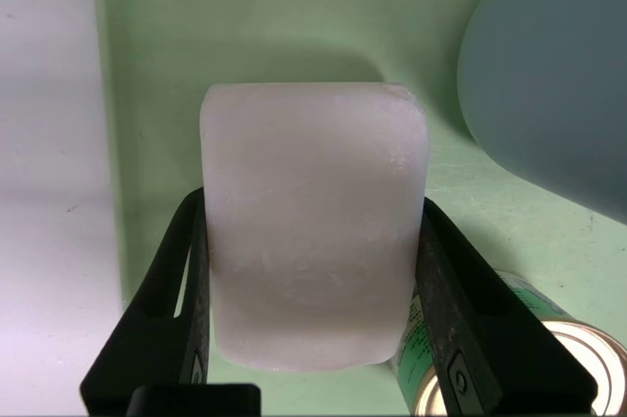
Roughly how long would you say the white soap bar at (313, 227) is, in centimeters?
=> 8.6 cm
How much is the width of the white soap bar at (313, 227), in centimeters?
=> 6.1 cm
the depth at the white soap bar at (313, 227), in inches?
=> 4.2 in
